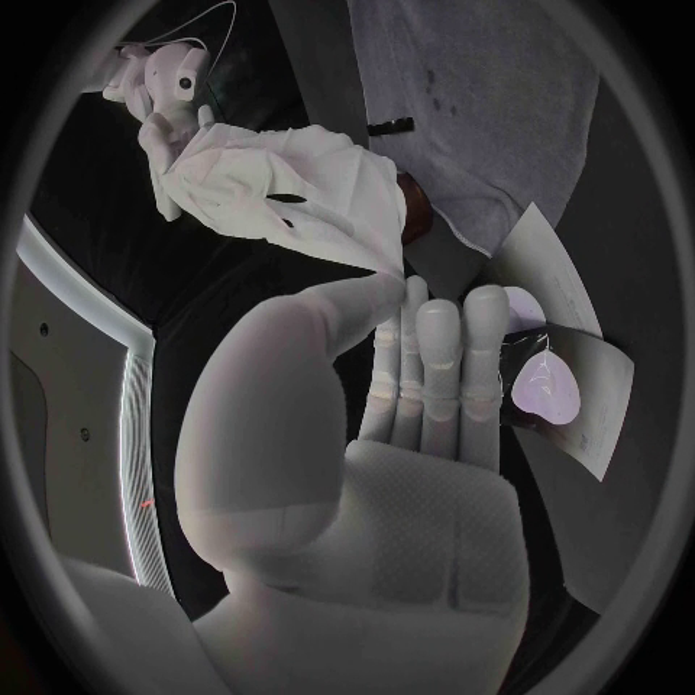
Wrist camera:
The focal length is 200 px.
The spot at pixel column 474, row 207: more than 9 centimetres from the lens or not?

yep

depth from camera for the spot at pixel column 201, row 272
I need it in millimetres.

It's about 1003 millimetres away.

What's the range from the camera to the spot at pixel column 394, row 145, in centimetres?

Estimated at 22.0 centimetres.

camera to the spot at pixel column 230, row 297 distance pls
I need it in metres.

Around 0.919 metres.

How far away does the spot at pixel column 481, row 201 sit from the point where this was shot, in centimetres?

About 14.7 centimetres.

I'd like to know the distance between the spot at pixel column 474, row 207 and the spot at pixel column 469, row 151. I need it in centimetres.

Roughly 4.7 centimetres.

